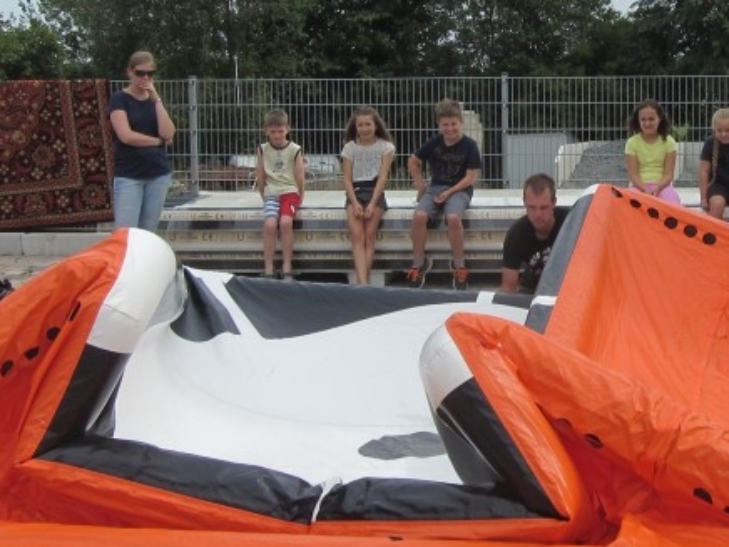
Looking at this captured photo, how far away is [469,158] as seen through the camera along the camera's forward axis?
34.6 ft

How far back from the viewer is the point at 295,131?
13.1 m

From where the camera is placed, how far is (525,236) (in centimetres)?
724

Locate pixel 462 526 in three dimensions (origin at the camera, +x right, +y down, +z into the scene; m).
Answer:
(0.30, 0.78, 4.14)

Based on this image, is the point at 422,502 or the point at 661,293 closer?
the point at 422,502

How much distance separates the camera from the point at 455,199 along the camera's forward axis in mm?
10483

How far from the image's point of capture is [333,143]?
13197 mm

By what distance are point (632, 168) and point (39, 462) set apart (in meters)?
6.33

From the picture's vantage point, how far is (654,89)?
1247cm

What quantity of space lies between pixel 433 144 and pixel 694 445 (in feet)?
22.7

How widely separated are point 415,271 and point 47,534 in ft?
20.4

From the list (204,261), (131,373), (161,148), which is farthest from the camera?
(204,261)

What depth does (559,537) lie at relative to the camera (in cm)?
407

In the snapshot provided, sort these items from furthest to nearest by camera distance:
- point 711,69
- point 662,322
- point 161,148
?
1. point 711,69
2. point 161,148
3. point 662,322

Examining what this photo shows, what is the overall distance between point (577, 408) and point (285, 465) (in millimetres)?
1276

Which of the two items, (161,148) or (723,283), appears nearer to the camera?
(723,283)

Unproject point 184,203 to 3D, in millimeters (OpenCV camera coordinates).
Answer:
(-1690, -674, 12951)

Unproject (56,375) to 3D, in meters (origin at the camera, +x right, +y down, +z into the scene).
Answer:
(-1.05, 0.35, 4.76)

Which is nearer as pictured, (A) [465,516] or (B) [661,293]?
(A) [465,516]

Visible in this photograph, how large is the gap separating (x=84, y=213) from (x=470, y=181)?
4889mm

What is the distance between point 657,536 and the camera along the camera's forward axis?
400 centimetres

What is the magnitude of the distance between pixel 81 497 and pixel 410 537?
116cm

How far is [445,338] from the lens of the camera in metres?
4.21
